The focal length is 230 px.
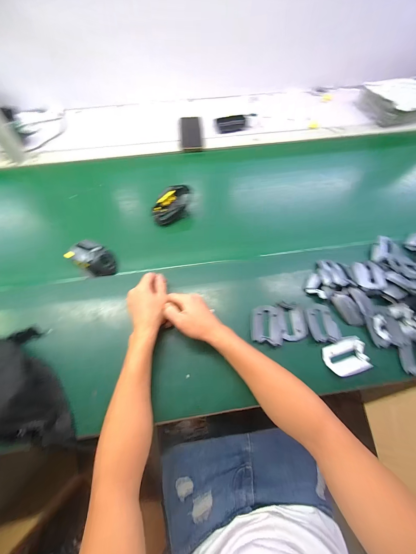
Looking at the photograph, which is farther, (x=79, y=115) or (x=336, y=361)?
(x=79, y=115)

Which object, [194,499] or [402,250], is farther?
[402,250]

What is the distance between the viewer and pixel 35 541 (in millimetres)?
794

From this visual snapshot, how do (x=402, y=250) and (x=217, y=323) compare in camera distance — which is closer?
(x=217, y=323)

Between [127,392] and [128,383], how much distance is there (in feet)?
0.044

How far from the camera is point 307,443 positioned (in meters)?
0.348

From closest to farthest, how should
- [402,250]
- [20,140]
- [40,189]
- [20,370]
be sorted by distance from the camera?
[20,370] < [402,250] < [20,140] < [40,189]

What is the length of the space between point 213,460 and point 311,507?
0.186 metres

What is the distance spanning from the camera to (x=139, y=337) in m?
0.403

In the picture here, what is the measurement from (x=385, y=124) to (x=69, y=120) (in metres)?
1.017

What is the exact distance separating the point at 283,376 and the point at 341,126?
83.0 centimetres

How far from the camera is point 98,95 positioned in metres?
0.875

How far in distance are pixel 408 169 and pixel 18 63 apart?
1458mm

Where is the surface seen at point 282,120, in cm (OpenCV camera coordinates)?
(26.1, -54.7, 80.6)

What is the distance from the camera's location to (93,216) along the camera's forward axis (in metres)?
0.957

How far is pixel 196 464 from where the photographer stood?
1.539 ft

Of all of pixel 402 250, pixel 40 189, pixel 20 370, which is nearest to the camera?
pixel 20 370

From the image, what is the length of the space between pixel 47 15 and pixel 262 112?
0.694 meters

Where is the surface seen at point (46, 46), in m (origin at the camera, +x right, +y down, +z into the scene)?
(-0.493, -0.704, 0.707)

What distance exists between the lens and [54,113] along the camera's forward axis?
80.4 centimetres

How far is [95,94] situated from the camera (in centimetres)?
86.8

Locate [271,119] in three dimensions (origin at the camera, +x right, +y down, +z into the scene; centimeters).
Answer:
(22.2, -55.1, 80.7)

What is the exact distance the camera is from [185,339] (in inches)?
17.96
